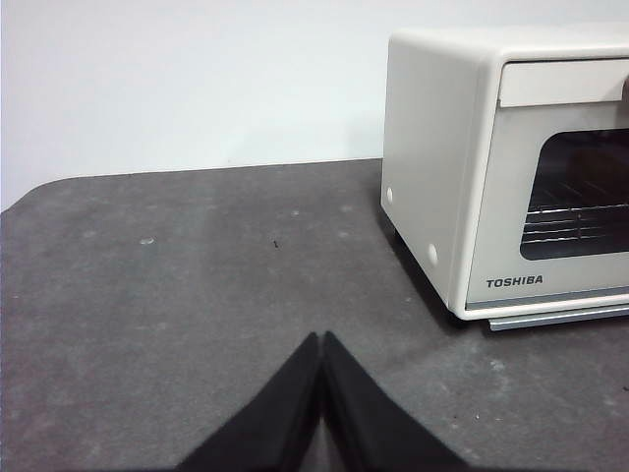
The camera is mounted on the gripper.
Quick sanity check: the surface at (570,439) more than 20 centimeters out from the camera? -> Yes.
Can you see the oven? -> Yes.
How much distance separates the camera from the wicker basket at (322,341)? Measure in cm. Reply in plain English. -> I don't see any wicker basket in this image.
